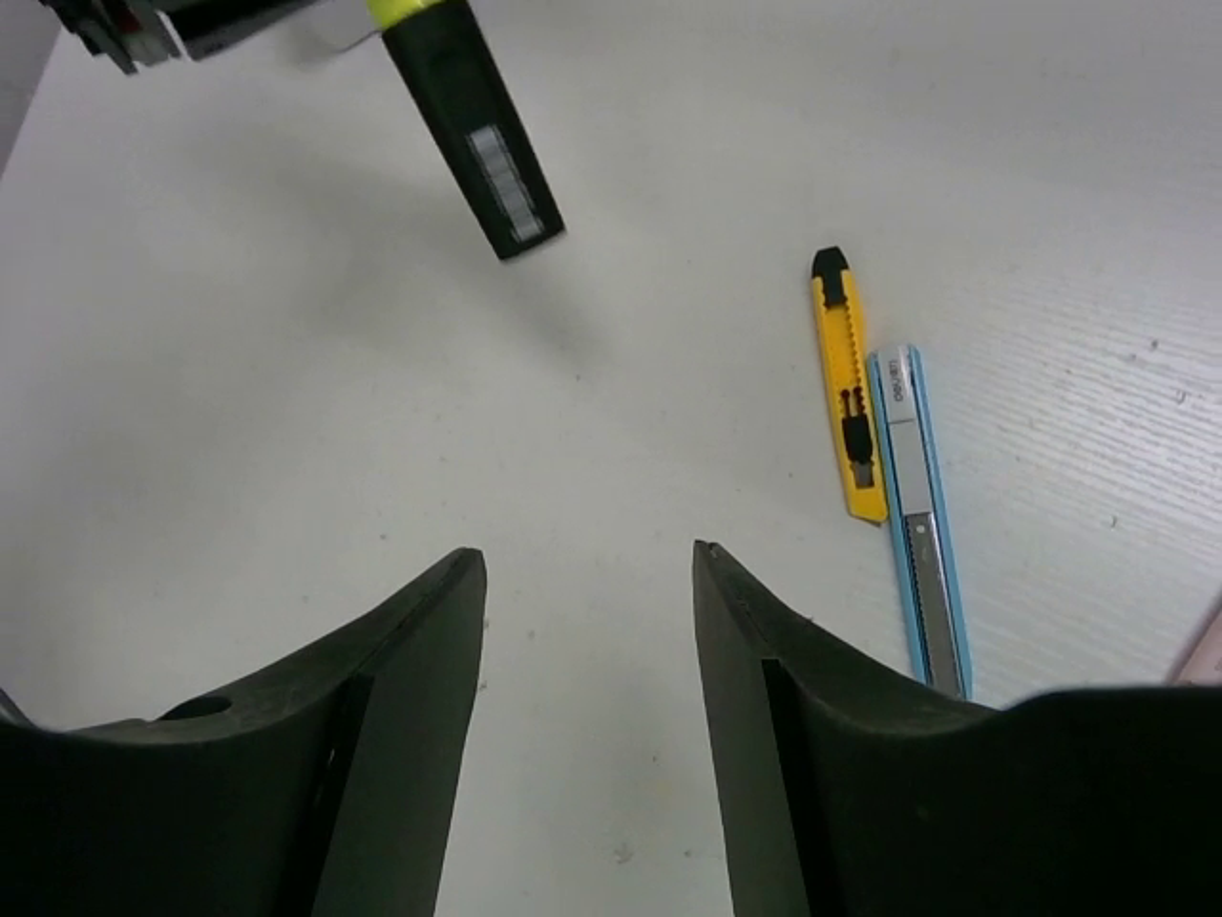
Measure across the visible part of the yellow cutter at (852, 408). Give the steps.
Real span ≈ 10.1 cm
Endpoints: (829, 249), (868, 520)
Span in pixels = √((868 − 829)² + (520 − 249)²) = 274 px
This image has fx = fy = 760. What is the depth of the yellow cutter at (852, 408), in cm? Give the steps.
Distance from the camera = focal length × real span / span in pixels = 760 × 10.1 / 274 = 28.0 cm
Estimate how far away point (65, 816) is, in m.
0.042
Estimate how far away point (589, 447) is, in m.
0.321
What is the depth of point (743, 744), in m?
0.093
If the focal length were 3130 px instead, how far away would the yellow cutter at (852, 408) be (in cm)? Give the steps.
Distance from the camera = focal length × real span / span in pixels = 3130 × 10.1 / 274 = 115.4 cm
